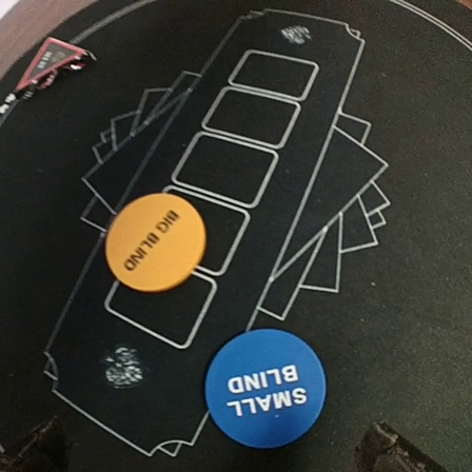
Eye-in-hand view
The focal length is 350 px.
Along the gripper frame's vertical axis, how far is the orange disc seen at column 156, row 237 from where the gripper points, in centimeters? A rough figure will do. Up 3 centimeters.
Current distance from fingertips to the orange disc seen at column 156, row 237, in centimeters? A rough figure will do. ~10 centimeters.
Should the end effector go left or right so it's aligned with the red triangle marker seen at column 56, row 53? Left.
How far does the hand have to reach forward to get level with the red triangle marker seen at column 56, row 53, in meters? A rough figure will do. ~0.21 meters.
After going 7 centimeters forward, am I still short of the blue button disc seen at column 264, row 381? No.
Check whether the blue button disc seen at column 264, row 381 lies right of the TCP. Yes.
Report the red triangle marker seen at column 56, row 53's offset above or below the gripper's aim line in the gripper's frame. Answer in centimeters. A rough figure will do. Up 14 centimeters.
